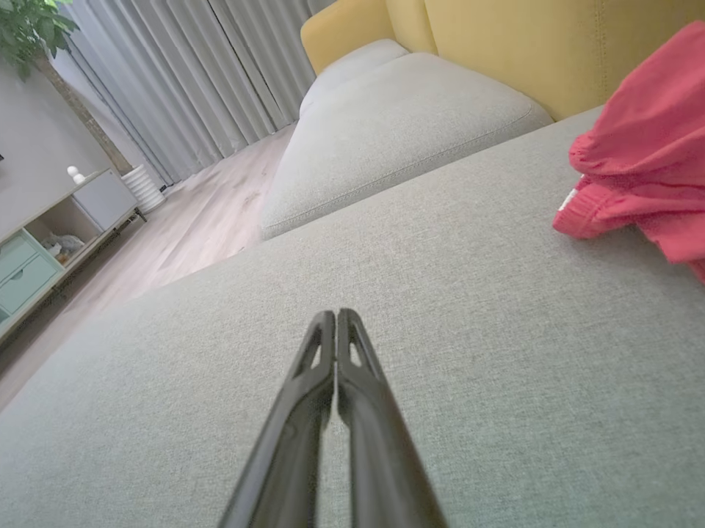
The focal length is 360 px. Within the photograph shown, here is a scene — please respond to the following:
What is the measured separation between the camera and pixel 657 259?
0.219m

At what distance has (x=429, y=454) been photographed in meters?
0.185

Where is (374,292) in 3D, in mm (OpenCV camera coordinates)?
(17, 23, 296)

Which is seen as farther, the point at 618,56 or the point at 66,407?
the point at 618,56

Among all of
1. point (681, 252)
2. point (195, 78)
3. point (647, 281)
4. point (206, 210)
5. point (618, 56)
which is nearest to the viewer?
point (681, 252)

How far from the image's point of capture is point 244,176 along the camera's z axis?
8.879 feet

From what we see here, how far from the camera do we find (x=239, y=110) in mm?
3567

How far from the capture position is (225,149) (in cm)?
375.1

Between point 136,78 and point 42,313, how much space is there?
2366 millimetres

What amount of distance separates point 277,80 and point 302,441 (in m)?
3.863

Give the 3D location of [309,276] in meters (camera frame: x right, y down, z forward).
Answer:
(-0.043, 0.013, 0.357)

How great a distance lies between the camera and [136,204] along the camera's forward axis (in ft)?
9.578

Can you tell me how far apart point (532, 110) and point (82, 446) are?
2.443 feet

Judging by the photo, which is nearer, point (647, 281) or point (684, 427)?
point (684, 427)

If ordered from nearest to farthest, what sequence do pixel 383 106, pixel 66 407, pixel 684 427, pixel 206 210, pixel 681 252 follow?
1. pixel 684 427
2. pixel 681 252
3. pixel 66 407
4. pixel 383 106
5. pixel 206 210

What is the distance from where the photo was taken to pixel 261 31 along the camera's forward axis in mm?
3238

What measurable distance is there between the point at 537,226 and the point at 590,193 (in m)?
0.062

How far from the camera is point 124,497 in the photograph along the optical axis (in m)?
0.241

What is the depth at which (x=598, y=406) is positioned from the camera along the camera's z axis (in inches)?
6.79

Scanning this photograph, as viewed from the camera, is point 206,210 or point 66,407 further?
point 206,210

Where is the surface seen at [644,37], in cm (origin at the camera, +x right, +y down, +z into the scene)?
(36.8, -28.7, 48.0)

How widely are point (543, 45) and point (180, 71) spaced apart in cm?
364.4

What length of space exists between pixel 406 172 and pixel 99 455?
22.16 inches
